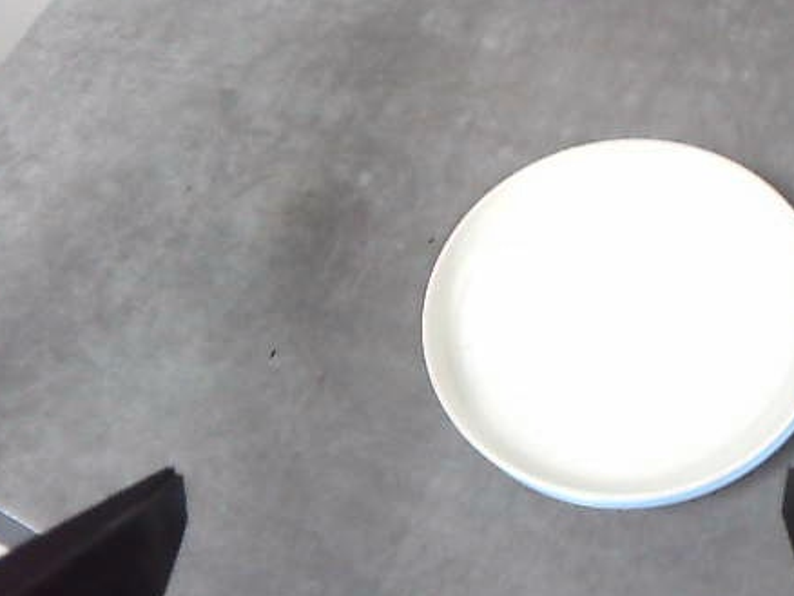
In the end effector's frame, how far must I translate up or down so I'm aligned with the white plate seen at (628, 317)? Down: 96 mm
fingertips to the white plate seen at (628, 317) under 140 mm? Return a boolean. False
